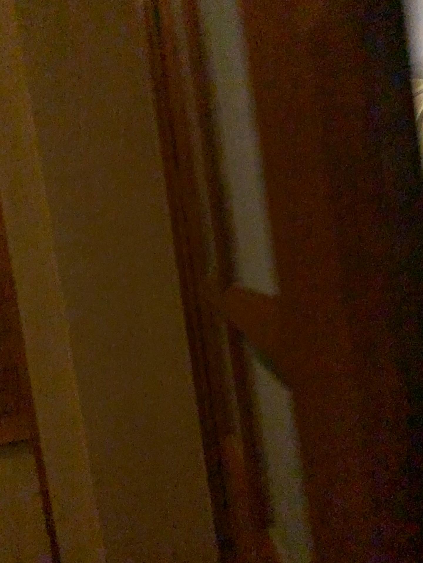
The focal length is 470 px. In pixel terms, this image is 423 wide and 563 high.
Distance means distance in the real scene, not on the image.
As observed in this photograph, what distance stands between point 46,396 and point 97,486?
1.09 ft

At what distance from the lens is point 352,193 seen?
0.25 meters

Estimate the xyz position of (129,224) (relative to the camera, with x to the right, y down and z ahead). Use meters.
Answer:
(-0.23, -0.15, 1.35)

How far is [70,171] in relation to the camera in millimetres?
1333

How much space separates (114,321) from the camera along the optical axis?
4.48 feet

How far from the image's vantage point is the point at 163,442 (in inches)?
54.9

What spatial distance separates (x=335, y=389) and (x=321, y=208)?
0.09 meters

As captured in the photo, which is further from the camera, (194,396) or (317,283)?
(194,396)

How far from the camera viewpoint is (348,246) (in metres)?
0.25

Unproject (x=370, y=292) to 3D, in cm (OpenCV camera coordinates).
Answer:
(9, 1, 25)

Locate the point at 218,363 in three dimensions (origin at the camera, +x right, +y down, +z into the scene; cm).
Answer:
(2, 21, 111)

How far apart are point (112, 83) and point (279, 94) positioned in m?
1.26

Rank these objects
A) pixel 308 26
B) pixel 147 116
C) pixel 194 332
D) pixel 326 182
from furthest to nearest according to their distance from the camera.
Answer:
pixel 147 116, pixel 194 332, pixel 326 182, pixel 308 26

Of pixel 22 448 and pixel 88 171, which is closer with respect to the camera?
pixel 88 171

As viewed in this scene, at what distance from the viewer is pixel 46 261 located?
144 cm

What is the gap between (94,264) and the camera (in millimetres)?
1354

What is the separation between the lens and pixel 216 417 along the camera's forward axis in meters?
1.10

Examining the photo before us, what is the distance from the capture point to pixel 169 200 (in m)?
1.11

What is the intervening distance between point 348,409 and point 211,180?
731 millimetres

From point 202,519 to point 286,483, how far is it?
798 mm

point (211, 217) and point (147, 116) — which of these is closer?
point (211, 217)

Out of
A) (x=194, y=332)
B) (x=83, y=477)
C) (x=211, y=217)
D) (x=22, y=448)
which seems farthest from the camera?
(x=22, y=448)

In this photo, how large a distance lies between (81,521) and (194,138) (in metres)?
1.28
